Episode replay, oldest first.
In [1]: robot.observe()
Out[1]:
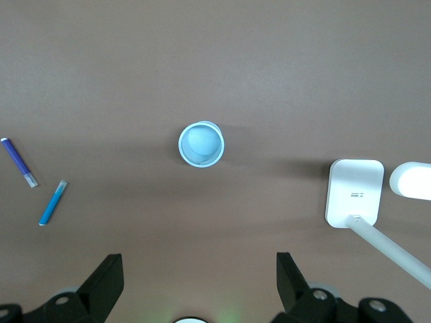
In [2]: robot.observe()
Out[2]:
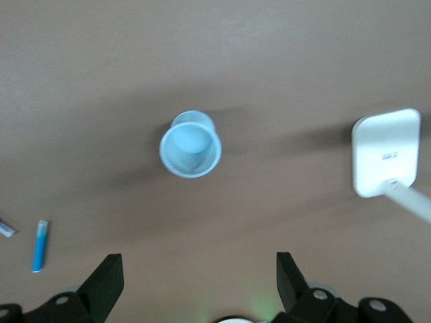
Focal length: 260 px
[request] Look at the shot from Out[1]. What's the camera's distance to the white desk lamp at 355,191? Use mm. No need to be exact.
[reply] 598 millimeters
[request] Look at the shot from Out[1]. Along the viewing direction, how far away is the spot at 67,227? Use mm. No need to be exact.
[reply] 662 millimeters
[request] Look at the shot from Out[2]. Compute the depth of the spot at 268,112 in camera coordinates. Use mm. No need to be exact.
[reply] 472 millimeters
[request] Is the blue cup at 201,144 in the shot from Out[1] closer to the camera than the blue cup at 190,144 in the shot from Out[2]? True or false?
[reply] false
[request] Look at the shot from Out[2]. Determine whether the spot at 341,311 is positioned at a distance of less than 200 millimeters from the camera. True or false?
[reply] true
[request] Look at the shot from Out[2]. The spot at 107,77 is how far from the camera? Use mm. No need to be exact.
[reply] 439 millimeters
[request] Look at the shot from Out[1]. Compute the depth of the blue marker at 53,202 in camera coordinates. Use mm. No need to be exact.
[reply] 640 millimeters
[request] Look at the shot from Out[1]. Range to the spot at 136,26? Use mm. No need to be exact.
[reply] 561 millimeters
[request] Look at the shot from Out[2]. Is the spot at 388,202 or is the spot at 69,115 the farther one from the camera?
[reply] the spot at 388,202
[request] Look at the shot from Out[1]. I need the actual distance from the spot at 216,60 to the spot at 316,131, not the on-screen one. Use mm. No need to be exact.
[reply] 274 millimeters
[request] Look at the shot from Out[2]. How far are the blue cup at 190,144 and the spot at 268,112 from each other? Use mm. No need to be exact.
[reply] 153 millimeters
